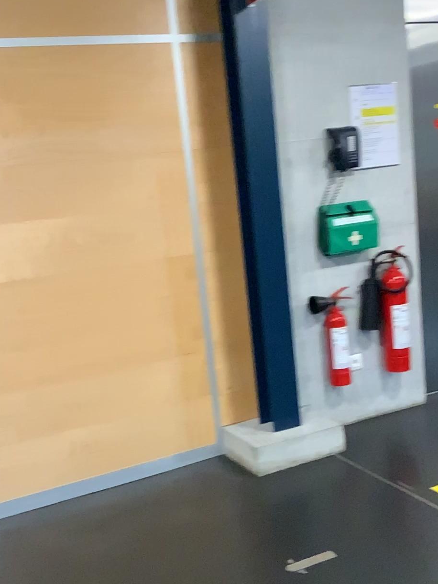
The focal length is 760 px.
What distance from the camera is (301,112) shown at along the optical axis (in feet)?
12.7

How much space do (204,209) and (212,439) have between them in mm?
1172

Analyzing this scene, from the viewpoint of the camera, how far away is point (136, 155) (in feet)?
11.8

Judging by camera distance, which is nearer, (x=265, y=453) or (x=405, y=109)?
(x=265, y=453)

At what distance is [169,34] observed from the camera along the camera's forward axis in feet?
11.8

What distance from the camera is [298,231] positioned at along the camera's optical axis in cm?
387

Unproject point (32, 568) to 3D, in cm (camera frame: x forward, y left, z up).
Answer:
(293, 73, -108)

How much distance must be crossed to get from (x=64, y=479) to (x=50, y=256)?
1060 mm

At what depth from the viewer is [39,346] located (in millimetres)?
3468

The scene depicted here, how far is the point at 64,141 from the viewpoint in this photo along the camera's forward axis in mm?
3426

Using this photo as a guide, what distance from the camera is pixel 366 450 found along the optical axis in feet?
12.3

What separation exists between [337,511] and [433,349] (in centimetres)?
161

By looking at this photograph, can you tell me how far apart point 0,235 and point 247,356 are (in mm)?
1372

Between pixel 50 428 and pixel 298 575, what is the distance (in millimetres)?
1414

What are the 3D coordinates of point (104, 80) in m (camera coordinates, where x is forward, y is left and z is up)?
(3.47, 0.52, 0.95)

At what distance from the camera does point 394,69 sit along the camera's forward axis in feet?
13.5

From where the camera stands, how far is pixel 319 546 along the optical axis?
287cm

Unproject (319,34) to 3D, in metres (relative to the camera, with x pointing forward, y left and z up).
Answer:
(3.90, -0.51, 1.30)

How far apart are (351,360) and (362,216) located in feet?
2.55
